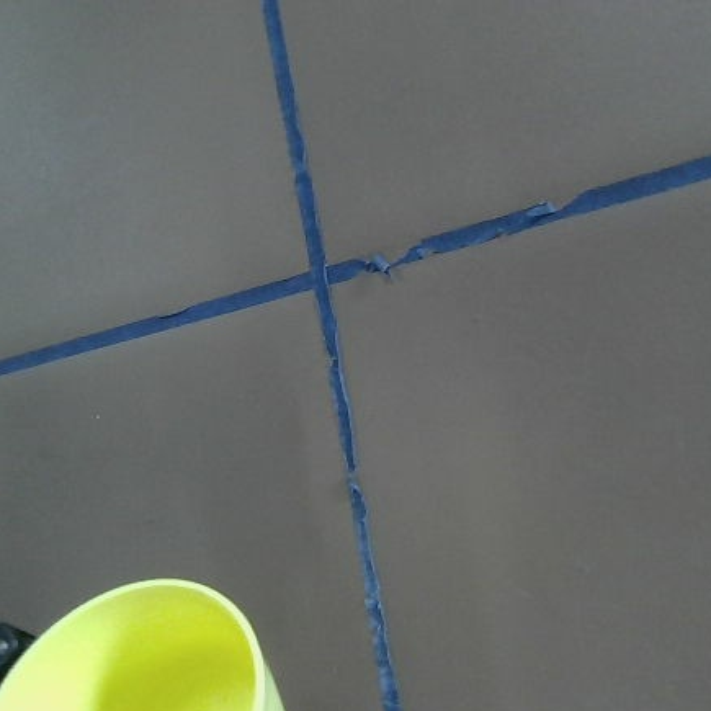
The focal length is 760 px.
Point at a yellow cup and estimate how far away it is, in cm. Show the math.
Position in the image: (149, 687)
Edge pixels: (4, 682), (273, 682)
Apparent span = 273 - 4 = 269 px
True span ~ 8.5 cm
Depth = focal length * true span / apparent span = 760 * 8.5 / 269 = 24.0 cm
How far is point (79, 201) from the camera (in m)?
0.47
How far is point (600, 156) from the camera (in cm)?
34.4
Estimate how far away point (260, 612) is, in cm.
41.4
